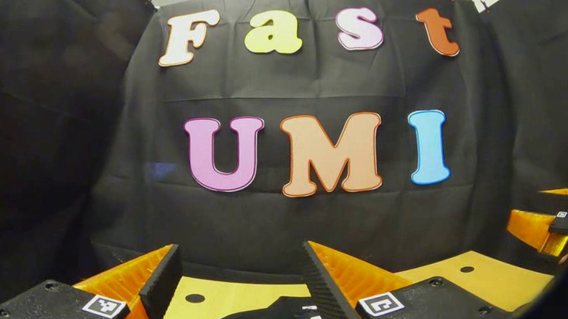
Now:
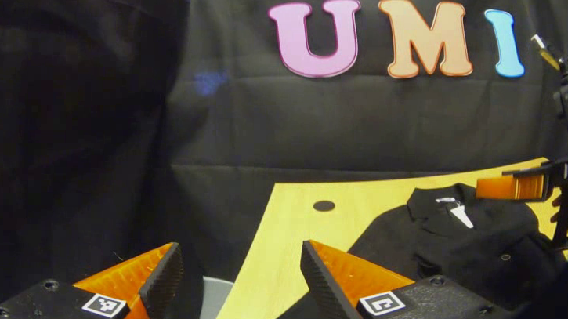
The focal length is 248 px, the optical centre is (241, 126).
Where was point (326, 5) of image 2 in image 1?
[233, 123]
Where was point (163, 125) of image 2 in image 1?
[84, 211]
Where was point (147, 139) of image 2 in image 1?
[66, 222]
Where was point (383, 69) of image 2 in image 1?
[279, 188]
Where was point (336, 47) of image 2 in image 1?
[237, 165]
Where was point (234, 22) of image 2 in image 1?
[156, 128]
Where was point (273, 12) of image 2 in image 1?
[187, 126]
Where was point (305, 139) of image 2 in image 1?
[203, 243]
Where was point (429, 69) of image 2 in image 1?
[329, 187]
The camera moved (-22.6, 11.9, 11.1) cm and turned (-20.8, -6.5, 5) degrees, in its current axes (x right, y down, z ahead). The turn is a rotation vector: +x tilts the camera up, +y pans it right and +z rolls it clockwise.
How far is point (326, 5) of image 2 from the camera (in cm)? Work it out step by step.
Match in image 1: (233, 123)
Lens distortion: too large to triangulate
Estimated depth ≈ 70.6 cm
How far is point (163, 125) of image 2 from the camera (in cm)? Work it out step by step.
Match in image 1: (84, 211)
Lens distortion: too large to triangulate
Estimated depth ≈ 82.4 cm
